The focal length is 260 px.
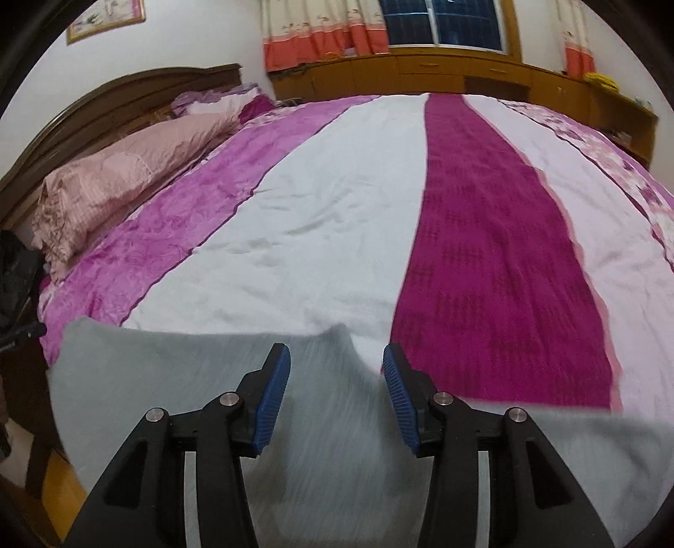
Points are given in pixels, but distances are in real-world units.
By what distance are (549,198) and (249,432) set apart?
0.368 metres

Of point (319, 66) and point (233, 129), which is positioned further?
point (319, 66)

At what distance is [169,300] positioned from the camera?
23.9 centimetres

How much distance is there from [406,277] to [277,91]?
256.3cm

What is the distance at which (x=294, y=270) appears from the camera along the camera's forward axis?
235mm

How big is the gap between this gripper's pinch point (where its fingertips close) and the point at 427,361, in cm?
5.9

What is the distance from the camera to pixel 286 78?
1797 mm

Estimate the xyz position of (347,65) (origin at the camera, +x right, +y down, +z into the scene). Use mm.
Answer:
(89, -1818, 1597)

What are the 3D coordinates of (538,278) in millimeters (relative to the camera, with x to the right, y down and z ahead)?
(166, -4, 166)

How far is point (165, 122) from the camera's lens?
81.7 cm

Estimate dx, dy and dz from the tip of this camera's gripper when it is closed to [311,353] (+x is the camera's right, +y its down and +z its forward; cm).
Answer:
(-1.7, 0.6, 2.6)

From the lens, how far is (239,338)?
173 millimetres

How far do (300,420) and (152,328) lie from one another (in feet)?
0.621

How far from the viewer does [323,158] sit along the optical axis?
438mm

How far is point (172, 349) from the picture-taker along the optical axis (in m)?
0.178

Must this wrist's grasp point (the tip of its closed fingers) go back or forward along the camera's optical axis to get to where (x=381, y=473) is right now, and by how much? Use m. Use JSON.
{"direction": "back", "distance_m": 0.030}

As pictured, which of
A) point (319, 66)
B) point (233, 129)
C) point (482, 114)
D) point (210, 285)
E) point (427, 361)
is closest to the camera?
point (427, 361)

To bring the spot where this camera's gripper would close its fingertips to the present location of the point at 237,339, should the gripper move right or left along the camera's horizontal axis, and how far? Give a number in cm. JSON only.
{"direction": "left", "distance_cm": 7.2}

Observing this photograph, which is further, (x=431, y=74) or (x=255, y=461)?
(x=431, y=74)

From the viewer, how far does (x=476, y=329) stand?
0.502 feet

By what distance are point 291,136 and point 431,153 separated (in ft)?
1.410

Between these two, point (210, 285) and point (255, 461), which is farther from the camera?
point (210, 285)

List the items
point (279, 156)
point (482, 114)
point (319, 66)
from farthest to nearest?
point (319, 66) > point (482, 114) > point (279, 156)

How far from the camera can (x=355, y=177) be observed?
0.351 meters

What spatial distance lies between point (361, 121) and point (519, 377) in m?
0.716

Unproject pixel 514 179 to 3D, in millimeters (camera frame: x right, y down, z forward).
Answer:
(242, -142, 273)

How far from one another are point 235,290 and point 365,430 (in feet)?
0.563
